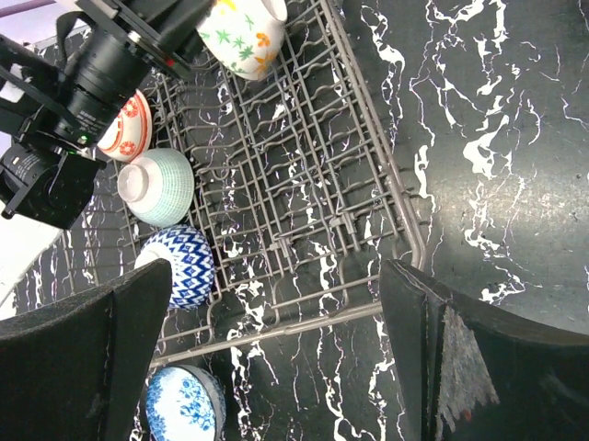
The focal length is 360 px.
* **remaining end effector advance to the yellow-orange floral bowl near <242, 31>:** 10 inches
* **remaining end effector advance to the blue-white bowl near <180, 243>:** 7 inches
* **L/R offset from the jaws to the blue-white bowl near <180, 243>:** 5 inches left
